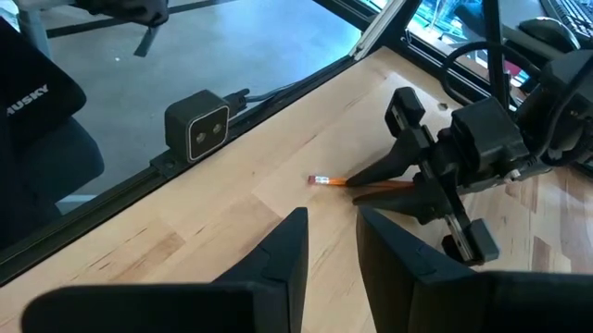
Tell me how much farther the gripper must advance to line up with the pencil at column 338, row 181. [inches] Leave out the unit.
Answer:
7.2
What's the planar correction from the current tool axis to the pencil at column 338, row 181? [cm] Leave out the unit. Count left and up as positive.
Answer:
(-2.5, -6.3)
